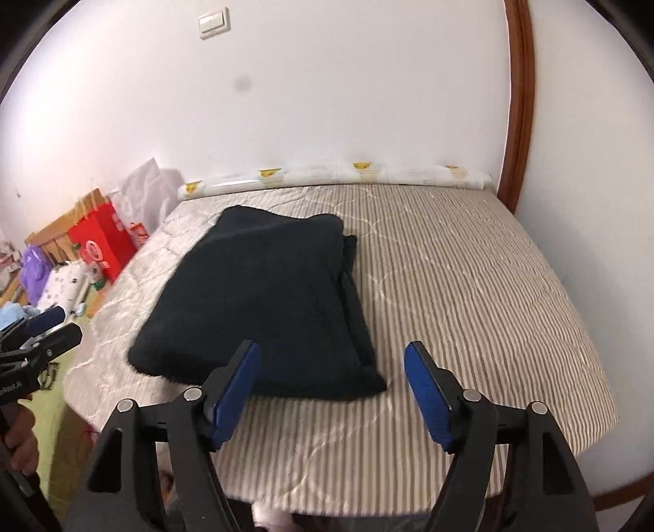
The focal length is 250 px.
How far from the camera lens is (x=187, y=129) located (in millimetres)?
560

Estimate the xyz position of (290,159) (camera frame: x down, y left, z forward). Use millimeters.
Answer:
(-329, 112, 636)

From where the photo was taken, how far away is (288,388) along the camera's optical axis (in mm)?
197

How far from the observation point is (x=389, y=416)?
0.22 meters

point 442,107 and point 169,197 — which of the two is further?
point 169,197

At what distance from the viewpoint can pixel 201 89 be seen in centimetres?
48.0

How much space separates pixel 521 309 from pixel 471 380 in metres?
0.15

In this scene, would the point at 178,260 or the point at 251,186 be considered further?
the point at 251,186

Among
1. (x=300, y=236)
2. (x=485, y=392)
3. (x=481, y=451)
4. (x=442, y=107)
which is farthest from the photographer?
(x=442, y=107)

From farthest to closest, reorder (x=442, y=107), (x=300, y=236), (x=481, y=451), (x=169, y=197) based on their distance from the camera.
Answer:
1. (x=169, y=197)
2. (x=442, y=107)
3. (x=300, y=236)
4. (x=481, y=451)

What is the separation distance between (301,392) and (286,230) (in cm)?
22.9

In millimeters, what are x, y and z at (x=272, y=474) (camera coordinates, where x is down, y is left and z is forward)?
(183, 54, 180)

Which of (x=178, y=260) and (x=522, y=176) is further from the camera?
(x=522, y=176)

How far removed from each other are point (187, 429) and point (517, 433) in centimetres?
10.3

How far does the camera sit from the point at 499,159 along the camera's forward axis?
1.843 ft

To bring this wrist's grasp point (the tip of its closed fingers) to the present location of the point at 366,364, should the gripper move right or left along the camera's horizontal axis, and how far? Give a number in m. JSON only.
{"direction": "right", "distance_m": 0.030}

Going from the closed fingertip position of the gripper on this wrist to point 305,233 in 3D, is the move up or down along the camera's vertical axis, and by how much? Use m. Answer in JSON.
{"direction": "up", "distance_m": 0.100}

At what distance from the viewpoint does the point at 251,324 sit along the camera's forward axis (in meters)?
0.23

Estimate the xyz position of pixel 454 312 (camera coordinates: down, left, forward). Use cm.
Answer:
(4.4, -16.2, 30.0)

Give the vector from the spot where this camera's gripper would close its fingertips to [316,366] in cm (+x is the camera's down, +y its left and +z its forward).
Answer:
(3.5, 1.2, 7.2)

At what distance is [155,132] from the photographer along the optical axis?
1.809 ft

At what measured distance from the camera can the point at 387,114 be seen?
532 millimetres

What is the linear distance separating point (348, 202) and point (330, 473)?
1.620 ft

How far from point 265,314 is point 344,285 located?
0.10m

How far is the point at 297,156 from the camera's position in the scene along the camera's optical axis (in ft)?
2.06

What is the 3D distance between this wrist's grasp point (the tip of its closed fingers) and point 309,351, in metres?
0.09

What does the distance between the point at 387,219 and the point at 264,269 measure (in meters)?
0.28
